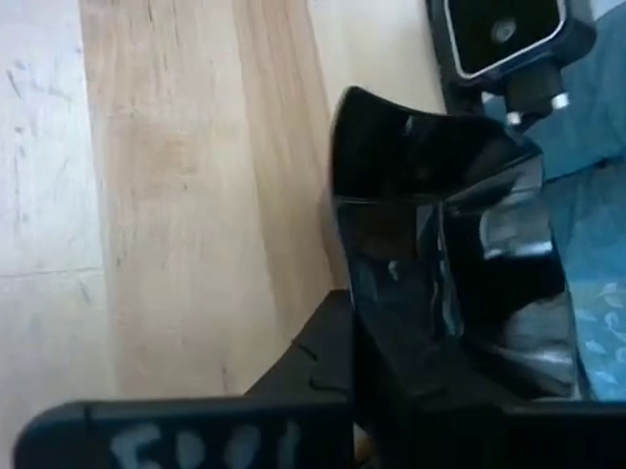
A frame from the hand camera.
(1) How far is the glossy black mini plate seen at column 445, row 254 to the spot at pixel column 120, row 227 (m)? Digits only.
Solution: 0.105
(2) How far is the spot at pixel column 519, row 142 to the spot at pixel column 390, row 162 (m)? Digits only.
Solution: 0.049
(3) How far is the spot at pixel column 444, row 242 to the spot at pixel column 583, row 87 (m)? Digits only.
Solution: 0.373
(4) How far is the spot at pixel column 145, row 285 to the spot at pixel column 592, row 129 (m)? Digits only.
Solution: 0.454
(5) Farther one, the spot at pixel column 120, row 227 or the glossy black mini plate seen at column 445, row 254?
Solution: glossy black mini plate seen at column 445, row 254
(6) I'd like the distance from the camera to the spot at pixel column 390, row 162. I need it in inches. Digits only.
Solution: 5.1
